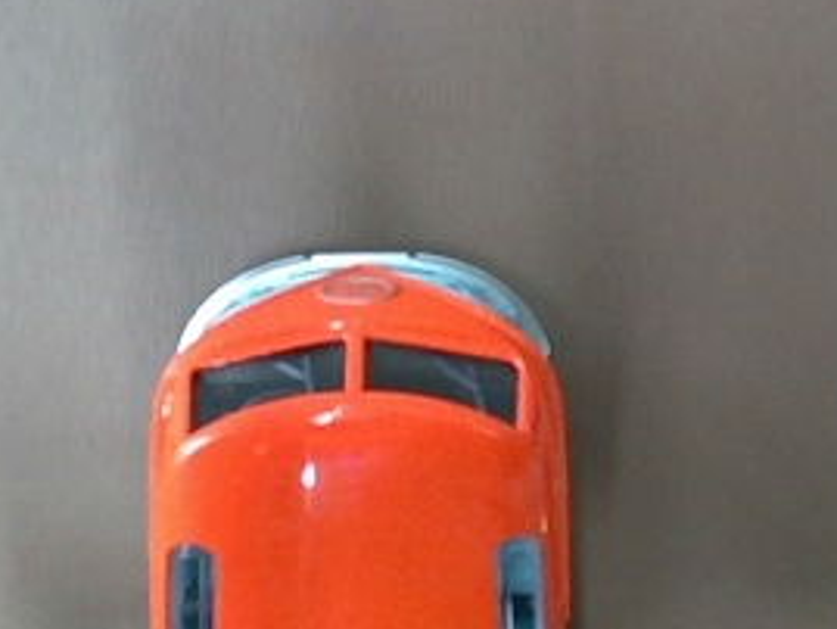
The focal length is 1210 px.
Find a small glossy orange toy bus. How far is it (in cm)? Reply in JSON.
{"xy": [356, 518], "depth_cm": 11.8}
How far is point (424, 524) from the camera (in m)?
0.119
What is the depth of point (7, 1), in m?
0.164
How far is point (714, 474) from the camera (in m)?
0.172
